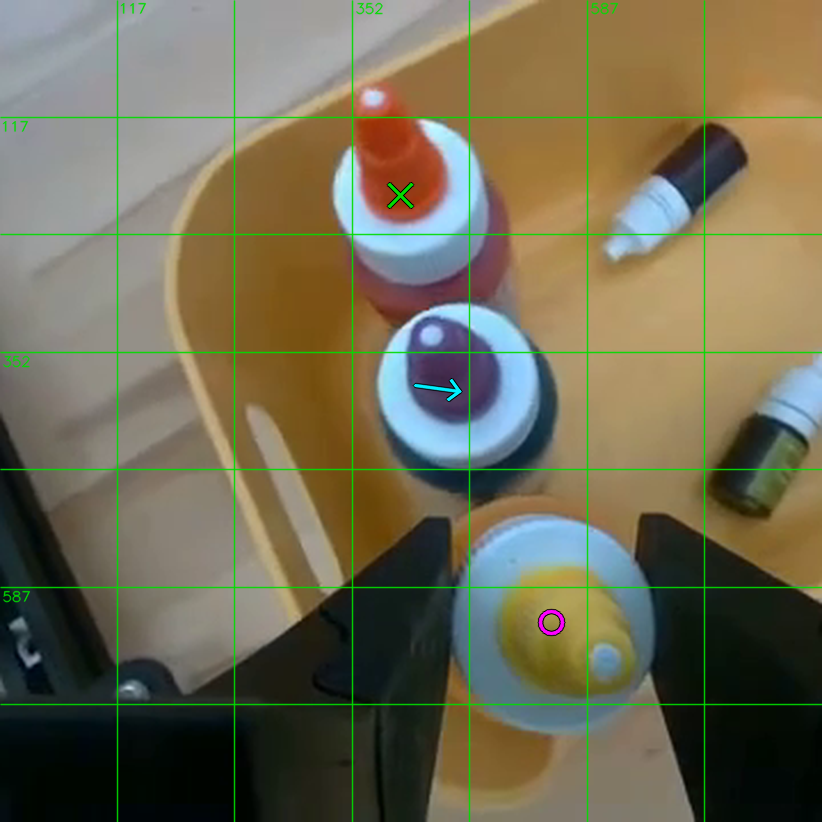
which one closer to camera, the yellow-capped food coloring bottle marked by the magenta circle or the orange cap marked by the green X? the yellow-capped food coloring bottle
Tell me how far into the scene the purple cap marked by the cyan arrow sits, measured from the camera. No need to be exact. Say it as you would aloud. eleven centimetres
